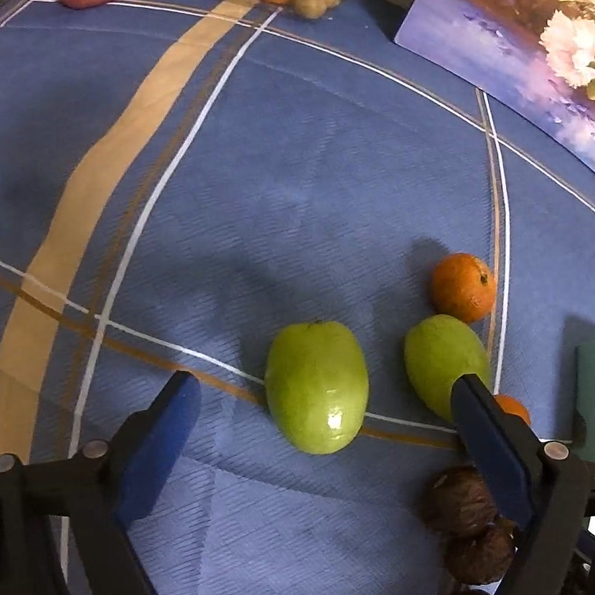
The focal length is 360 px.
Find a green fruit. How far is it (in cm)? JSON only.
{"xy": [316, 366], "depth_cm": 11.8}
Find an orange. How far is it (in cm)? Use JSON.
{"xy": [462, 279], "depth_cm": 16.4}
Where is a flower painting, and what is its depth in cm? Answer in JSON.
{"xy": [552, 24], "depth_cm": 20.9}
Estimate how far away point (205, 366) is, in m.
0.136
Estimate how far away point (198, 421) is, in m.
0.127
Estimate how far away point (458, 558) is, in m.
0.125
